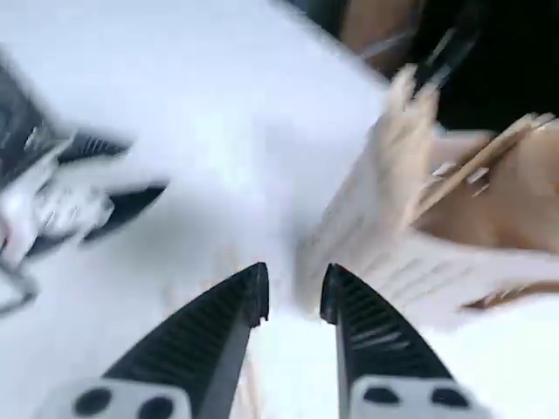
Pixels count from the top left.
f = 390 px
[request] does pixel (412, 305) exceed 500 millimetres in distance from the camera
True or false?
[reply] false
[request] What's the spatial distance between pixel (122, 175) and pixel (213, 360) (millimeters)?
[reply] Measured in 3D, the distance from pixel (122, 175) to pixel (213, 360) is 269 millimetres.
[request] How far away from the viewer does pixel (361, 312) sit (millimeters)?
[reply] Pixel (361, 312) has a depth from the camera of 107 millimetres.
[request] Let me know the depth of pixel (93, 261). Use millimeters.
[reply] From the viewpoint of this photo, pixel (93, 261) is 286 millimetres away.
